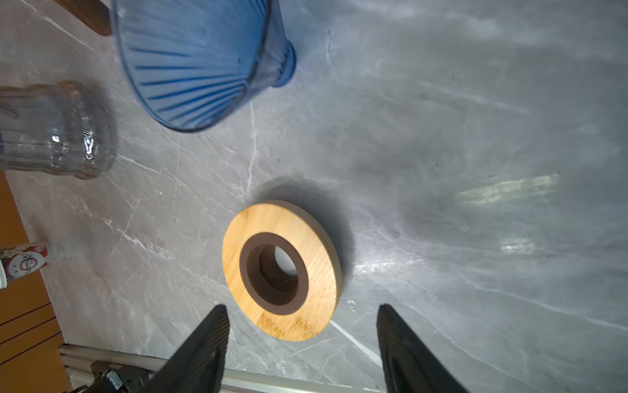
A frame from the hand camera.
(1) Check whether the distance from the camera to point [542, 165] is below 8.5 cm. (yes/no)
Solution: no
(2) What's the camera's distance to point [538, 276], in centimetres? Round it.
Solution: roughly 12 cm
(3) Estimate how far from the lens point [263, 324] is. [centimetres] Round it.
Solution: roughly 18 cm
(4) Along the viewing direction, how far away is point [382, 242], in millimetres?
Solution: roughly 151 mm
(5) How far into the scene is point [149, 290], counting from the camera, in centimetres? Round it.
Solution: roughly 30 cm
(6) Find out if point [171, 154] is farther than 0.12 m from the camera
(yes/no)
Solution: yes
